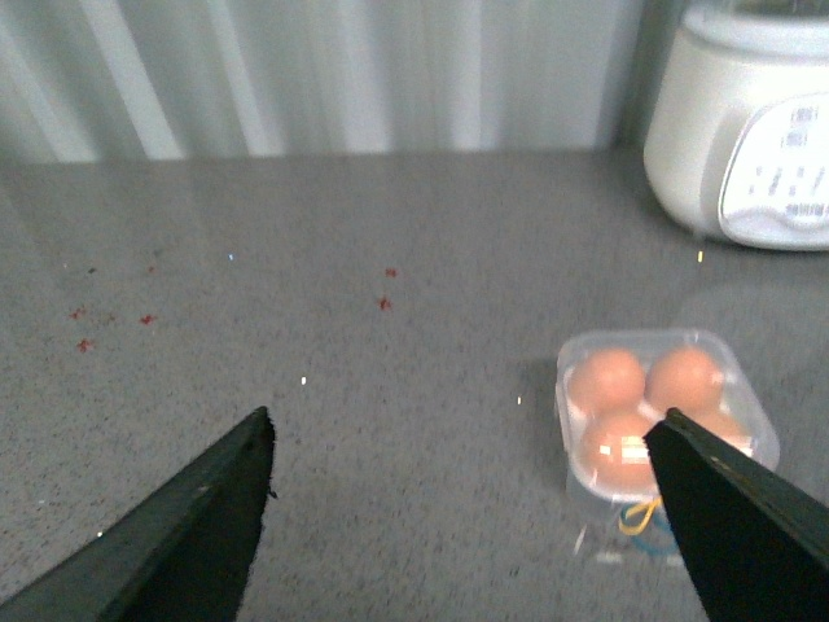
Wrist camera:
(1) what's the side-to-side gap from the fingers to the egg near 605,382
Solution: Right by 98 millimeters
(2) how far forward along the tool axis is the egg near 605,382 relative to the finger tips
Solution: 152 millimeters
